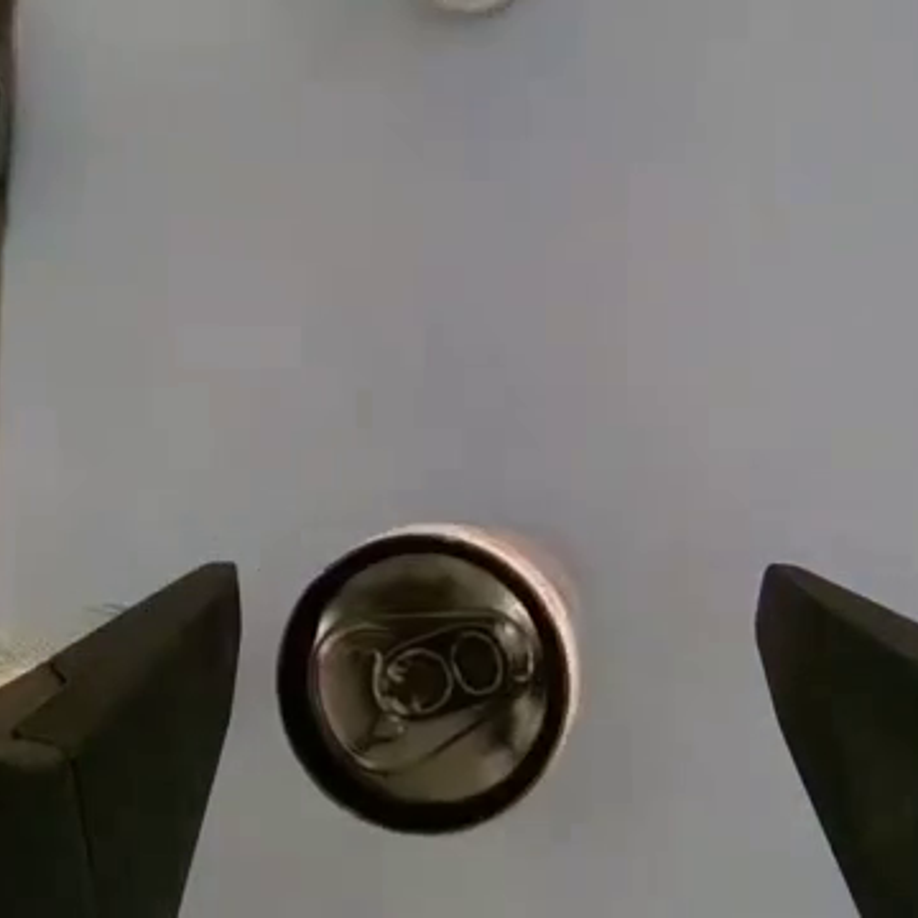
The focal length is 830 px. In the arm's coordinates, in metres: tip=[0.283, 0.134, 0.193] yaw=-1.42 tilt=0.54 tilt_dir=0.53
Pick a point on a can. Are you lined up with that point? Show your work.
Can: at (427, 664)
Spot straight below the gripper: (547, 596)
Offset right in the image ≈ -0.022 m
Offset up in the image ≈ -0.013 m
Image right, in the arm's axes = (cos(yaw), sin(yaw)) = (cos(-1.42), sin(-1.42)) = (0.150, -0.989)
Image up, in the arm's axes = (-sin(yaw), cos(yaw)) = (0.989, 0.150)
Move = offset right · image right + offset up · image up = -0.022 · (0.150, -0.989) + (-0.013) · (0.989, 0.150) = (-0.016, 0.020) m
New position = tip + move = (0.283, 0.134) + (-0.016, 0.020) = (0.267, 0.154) m
Distance to move = √((-0.016)² + 0.020²) = 0.026 m
Lined up (within 0.02 m)? 0.026 ≥ 0.02, so no
